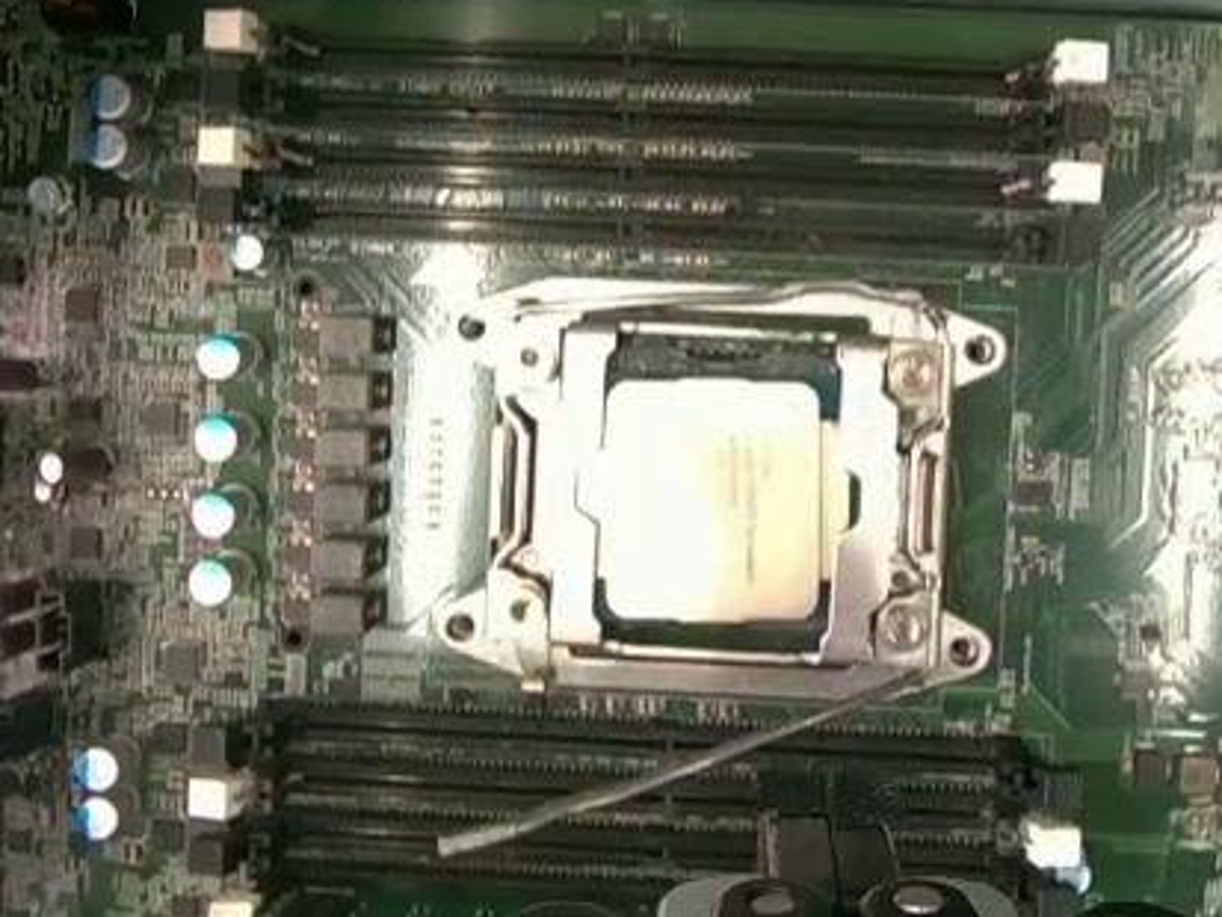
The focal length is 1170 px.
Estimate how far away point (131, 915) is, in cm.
22.7
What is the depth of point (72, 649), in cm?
21.9
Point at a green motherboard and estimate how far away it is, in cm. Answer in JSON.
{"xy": [235, 226], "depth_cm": 21.0}
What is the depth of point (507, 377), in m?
0.219
